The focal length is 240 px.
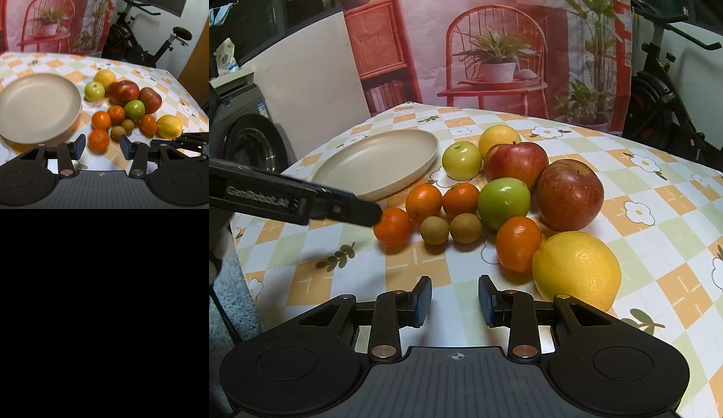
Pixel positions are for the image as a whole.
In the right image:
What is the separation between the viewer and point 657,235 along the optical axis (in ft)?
0.587

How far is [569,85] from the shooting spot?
32.67 inches

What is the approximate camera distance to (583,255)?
12.8 cm

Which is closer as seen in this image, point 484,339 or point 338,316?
point 338,316

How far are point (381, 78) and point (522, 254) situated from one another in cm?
86.1

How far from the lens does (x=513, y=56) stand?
74.2 centimetres

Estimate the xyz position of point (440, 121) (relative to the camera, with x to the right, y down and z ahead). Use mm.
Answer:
(-31, -217, 469)

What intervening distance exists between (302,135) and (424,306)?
1401 mm

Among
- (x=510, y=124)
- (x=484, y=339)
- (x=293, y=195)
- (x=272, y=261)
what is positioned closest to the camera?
(x=293, y=195)

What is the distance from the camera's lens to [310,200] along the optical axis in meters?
0.109

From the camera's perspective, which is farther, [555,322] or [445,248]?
[445,248]

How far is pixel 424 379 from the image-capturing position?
4.8 cm

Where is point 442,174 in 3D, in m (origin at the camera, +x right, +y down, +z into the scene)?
(-0.016, -0.065, 0.306)

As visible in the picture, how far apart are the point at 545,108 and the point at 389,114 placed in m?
0.685

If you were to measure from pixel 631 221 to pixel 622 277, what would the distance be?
7.7 cm

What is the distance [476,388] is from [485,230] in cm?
18.1

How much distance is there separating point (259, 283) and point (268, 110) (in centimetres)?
129.5

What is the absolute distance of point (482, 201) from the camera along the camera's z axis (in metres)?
0.206

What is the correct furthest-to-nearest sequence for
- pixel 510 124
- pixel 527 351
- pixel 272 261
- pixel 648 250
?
pixel 510 124
pixel 272 261
pixel 648 250
pixel 527 351

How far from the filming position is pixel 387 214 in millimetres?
209

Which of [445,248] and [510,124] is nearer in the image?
[445,248]

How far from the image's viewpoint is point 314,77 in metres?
0.901

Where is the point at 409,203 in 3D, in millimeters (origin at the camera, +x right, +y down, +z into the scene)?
(-44, -20, 229)
